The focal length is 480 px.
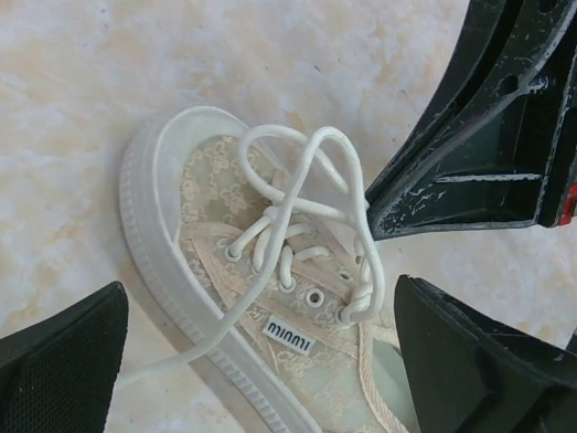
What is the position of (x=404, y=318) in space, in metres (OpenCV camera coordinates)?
(0.034, 0.030, 0.143)

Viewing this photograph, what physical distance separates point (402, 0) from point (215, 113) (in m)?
0.281

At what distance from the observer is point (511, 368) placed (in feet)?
0.270

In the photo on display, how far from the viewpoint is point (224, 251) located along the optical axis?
0.782 feet

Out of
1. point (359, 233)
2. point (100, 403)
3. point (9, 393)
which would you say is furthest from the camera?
point (359, 233)

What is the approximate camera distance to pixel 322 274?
0.766 feet

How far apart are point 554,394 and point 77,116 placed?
0.278 metres

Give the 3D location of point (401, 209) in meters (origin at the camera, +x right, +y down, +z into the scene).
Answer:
(0.048, -0.003, 0.206)

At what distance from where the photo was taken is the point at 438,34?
46.0 cm

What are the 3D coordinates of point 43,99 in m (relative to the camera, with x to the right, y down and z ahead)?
(-0.143, -0.068, 0.272)

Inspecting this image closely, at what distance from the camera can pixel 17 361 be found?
0.077 metres

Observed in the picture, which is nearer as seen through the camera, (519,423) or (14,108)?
(519,423)

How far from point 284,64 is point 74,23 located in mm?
147

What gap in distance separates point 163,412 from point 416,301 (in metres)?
0.171

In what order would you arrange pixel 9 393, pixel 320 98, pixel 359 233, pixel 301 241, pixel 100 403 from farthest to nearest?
1. pixel 320 98
2. pixel 301 241
3. pixel 359 233
4. pixel 100 403
5. pixel 9 393

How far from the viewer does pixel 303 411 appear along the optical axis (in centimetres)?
23.3

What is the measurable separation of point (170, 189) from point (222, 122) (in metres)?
0.050

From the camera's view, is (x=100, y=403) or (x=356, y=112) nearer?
(x=100, y=403)

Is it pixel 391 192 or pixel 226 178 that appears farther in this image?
pixel 226 178

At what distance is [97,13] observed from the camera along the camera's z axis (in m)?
0.306

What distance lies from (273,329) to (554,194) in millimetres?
140

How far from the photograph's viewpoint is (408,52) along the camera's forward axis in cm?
43.2

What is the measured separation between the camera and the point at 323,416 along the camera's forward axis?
0.228m
